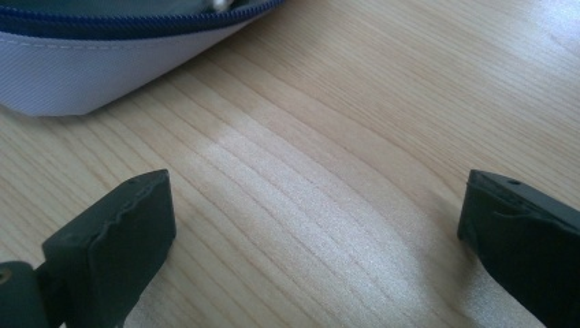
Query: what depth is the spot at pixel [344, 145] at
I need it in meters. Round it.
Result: ~0.11 meters.
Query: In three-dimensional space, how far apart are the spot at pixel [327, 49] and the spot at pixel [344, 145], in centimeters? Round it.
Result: ~5 centimeters.
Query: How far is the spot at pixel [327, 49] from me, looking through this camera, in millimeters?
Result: ~133 millimeters.
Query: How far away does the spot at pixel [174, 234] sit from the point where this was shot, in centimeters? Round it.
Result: ~9 centimeters.
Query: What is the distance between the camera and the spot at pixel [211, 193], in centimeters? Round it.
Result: ~10 centimeters.
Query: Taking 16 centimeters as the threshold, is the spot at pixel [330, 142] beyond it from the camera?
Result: No.
